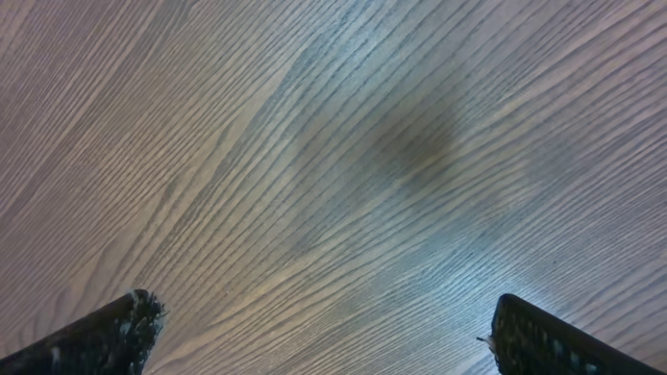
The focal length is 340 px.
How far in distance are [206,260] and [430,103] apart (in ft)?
0.765

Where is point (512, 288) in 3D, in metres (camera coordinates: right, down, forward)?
(0.147, 0.082, 0.271)

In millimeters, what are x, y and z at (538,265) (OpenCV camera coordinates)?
(163, 62, 263)

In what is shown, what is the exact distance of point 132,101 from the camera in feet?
0.918

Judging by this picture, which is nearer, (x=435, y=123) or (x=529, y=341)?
(x=529, y=341)

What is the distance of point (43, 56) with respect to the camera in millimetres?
282

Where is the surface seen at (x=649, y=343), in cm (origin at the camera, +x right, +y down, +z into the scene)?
(25.2, 12.4, 26.6)

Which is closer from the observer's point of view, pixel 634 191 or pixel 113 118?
pixel 634 191

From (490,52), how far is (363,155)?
11.4cm

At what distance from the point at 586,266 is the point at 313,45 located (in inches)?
10.53

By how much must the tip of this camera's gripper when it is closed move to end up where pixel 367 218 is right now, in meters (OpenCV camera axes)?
(0.030, -0.009, 0.180)

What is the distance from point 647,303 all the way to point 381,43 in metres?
0.284

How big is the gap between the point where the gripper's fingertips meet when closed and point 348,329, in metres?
0.228

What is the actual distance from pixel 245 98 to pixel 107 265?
0.216 metres

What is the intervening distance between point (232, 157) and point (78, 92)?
0.146m

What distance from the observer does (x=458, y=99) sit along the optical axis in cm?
24.3

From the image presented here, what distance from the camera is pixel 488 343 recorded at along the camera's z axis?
11.26 inches

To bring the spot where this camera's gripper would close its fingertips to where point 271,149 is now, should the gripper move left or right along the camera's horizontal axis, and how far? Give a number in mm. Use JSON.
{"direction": "left", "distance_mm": 47}

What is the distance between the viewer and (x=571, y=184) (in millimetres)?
245

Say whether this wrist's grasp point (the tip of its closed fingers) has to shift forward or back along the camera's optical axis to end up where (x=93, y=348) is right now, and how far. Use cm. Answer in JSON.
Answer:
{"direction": "back", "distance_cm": 2.4}

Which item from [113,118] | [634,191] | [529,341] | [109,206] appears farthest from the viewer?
[109,206]

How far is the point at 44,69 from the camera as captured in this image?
28.5cm

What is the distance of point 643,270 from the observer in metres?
0.253

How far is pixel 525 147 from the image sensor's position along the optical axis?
24.4 cm

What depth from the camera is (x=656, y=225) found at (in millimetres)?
244

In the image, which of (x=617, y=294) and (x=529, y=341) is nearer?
(x=529, y=341)

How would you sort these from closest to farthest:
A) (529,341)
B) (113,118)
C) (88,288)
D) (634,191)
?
(529,341), (634,191), (113,118), (88,288)
